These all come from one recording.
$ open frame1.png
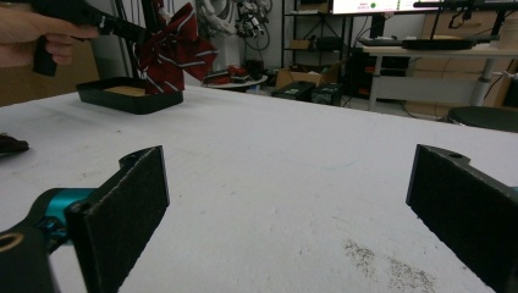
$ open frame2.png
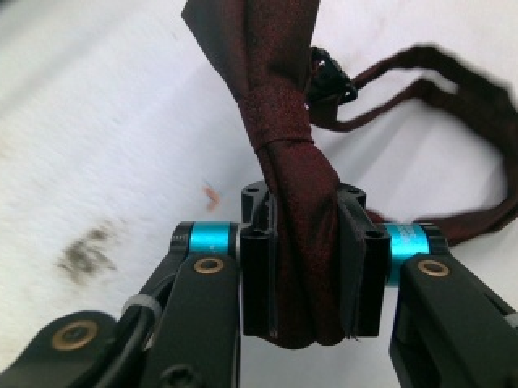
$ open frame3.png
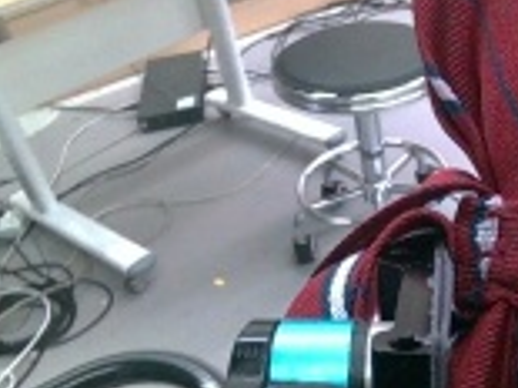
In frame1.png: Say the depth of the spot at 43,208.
about 0.064 metres
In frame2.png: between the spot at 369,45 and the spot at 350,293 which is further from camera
the spot at 369,45
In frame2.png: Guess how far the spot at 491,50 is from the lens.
about 0.173 metres
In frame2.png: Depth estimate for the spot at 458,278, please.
about 0.066 metres
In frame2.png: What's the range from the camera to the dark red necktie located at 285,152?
about 0.094 metres
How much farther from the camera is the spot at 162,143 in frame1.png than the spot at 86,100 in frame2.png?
0.150 metres
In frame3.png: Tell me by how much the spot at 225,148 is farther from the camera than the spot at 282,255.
about 0.455 metres
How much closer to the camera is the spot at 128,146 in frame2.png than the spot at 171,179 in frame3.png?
1.797 metres
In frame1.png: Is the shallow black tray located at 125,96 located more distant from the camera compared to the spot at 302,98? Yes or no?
no
